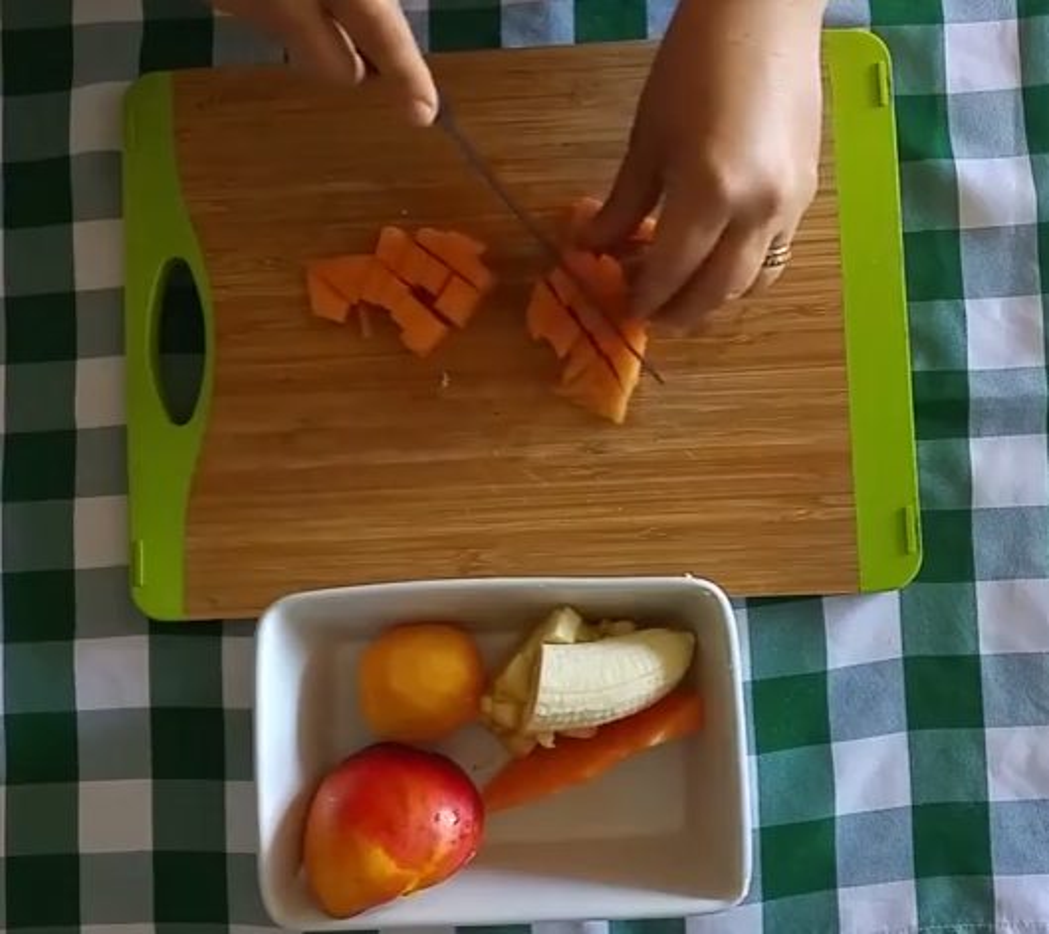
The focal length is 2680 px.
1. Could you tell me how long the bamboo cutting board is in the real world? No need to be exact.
~0.4 m
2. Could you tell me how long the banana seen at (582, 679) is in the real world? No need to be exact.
~0.1 m
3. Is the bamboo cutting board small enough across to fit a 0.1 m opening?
No
